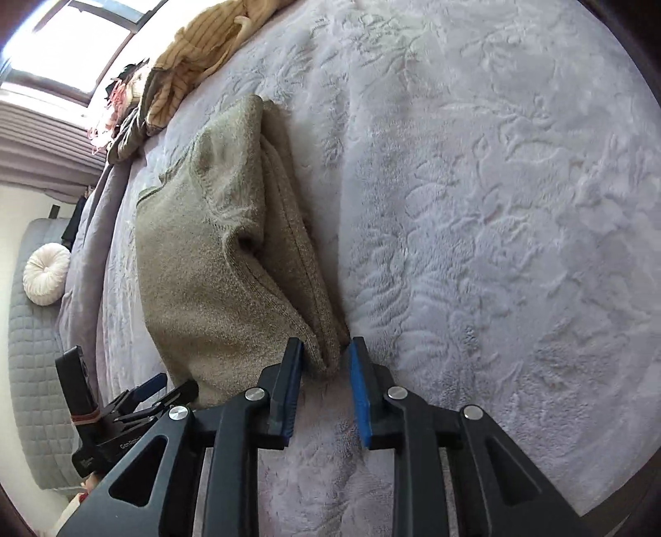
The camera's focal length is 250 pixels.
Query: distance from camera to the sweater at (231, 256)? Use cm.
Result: Roughly 14.5 centimeters
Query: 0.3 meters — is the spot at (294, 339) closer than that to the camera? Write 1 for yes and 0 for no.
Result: 1
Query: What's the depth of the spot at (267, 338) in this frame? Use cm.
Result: Roughly 14.6 centimeters
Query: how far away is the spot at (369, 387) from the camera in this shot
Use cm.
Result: Roughly 8.3 centimeters
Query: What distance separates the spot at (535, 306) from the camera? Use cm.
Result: Roughly 8.8 centimeters
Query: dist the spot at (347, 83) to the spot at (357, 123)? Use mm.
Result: Roughly 56 millimeters
